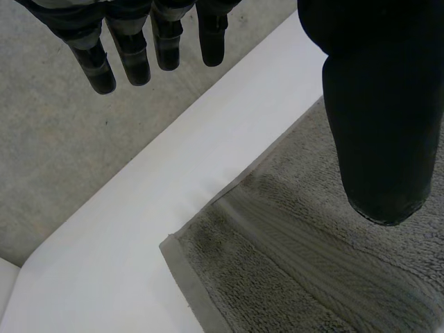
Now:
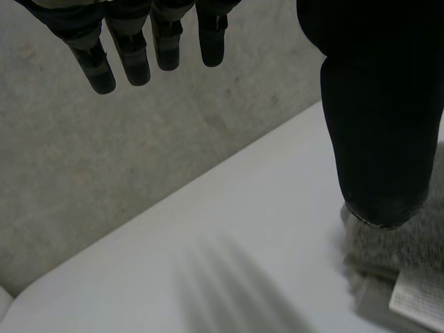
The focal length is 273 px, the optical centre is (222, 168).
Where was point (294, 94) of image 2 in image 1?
[265, 11]
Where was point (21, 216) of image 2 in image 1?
[1, 188]
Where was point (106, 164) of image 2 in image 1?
[77, 118]
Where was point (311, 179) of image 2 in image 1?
[295, 87]
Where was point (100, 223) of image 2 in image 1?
[87, 181]
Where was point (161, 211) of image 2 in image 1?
[147, 157]
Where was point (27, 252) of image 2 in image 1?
[19, 223]
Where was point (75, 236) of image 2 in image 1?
[65, 199]
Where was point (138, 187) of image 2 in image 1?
[118, 138]
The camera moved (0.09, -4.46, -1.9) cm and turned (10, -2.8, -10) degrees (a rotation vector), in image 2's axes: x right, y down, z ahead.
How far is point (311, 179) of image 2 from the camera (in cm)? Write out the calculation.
In image 1: (295, 87)
Lens distortion: small
With the camera's turn undone = (295, 87) rotated by (-10, 2.8, 10) degrees = (316, 150)
Shift in y = 150 - 179 = -29 px
Pixels from centre = 150 - 168 = -18 px
Depth = (focal length * move down - pixels from centre * move ahead) / shift = (273 * (-4.46) - (-18) * (-1.9)) / (-29) = (-1217.58 - 34.2) / (-29) = -1251.78 / (-29) = 43.2 cm
